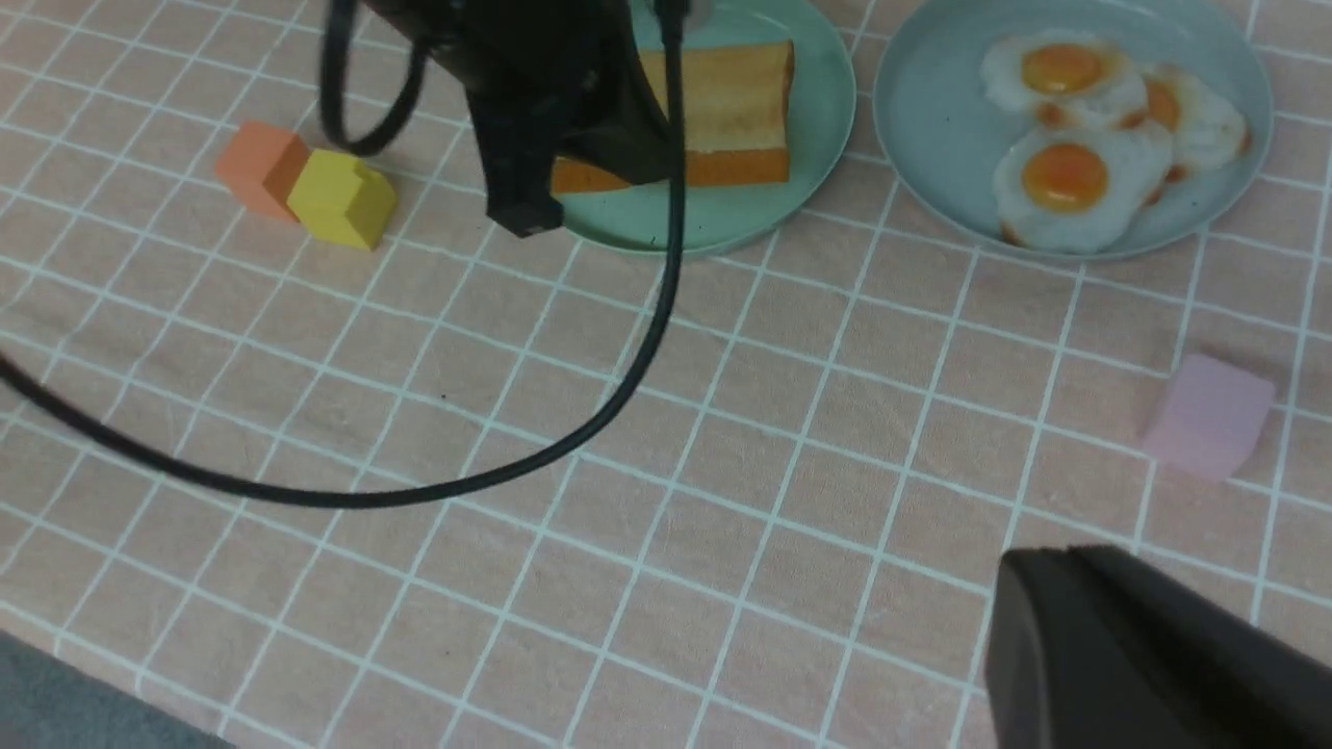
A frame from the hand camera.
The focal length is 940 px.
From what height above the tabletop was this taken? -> about 0.40 meters
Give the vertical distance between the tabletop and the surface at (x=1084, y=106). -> about 0.02 meters
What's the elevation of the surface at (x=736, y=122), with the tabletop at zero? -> about 0.05 meters
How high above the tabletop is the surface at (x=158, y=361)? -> about 0.00 meters
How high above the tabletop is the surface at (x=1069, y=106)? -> about 0.02 meters
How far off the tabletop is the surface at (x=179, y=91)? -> about 0.00 meters
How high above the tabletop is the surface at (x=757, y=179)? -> about 0.02 meters
